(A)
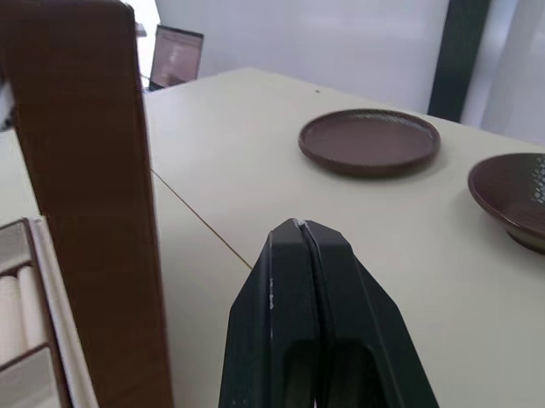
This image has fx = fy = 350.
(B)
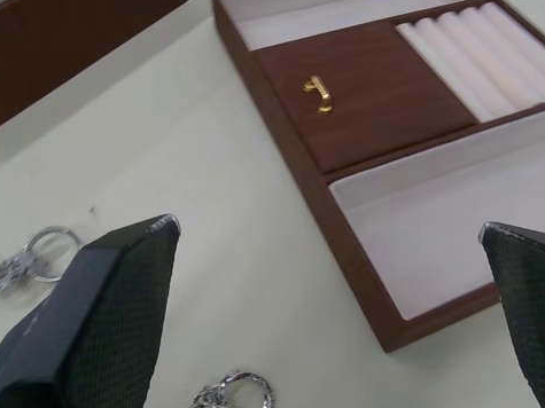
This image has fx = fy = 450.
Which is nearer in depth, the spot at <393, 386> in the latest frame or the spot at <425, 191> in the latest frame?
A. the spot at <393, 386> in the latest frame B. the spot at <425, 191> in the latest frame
A
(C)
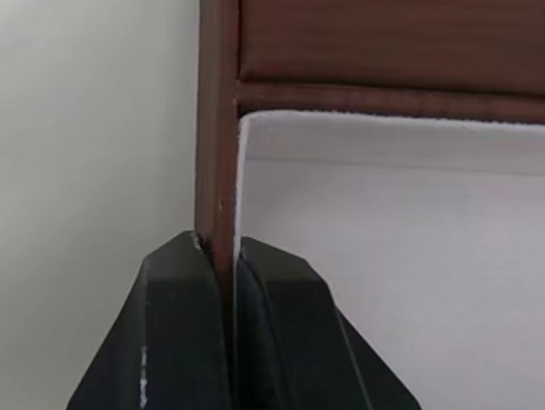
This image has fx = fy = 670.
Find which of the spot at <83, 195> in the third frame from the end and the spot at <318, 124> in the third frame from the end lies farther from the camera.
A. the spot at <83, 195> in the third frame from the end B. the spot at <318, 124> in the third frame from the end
B
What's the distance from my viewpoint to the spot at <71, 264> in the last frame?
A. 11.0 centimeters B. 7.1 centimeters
A
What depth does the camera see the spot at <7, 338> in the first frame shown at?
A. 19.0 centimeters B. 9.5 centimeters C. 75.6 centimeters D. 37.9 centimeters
A
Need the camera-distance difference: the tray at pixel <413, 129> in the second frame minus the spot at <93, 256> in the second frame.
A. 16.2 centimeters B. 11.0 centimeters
B
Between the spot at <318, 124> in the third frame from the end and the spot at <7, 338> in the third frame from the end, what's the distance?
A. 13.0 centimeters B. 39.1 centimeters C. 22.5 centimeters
B
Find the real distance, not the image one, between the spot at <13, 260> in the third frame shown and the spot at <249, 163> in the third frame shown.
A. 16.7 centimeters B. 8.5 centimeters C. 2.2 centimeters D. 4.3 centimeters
D
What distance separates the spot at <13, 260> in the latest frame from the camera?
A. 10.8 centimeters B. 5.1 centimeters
A
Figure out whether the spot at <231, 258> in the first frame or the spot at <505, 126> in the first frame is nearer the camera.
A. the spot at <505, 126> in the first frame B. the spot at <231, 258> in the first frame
B
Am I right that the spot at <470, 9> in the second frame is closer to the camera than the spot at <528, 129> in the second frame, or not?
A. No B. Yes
A
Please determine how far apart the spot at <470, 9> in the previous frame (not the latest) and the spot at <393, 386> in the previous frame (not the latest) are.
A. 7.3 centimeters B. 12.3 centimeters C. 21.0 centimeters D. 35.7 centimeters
C
